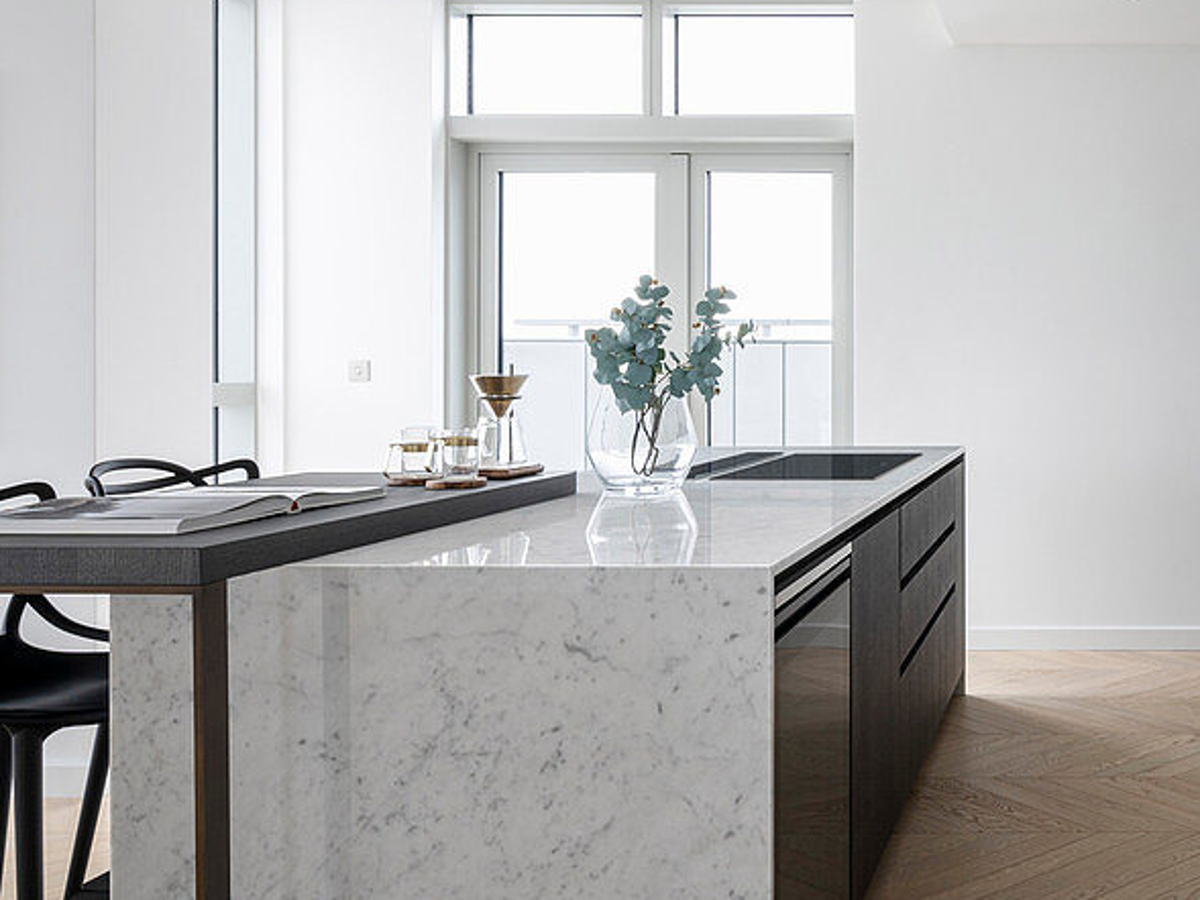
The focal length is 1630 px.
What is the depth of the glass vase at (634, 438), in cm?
308.0
